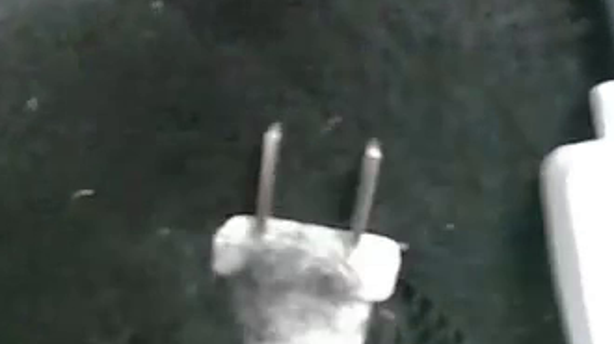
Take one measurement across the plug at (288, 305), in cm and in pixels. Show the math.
Physical size ≈ 2.3 cm
Opposite edges: (212, 269), (363, 341)
Size in pixels = √((363 − 212)² + (341 − 269)²) = 167 px
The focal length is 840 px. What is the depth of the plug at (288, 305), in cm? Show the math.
Depth = focal length × physical size ÷ size in pixels = 840 × 2.3 ÷ 167 = 11.6 cm
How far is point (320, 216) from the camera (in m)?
0.119
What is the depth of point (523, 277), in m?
0.122
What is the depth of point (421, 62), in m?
0.114
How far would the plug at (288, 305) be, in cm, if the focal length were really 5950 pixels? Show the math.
Depth = focal length × physical size ÷ size in pixels = 5950 × 2.3 ÷ 167 = 81.9 cm
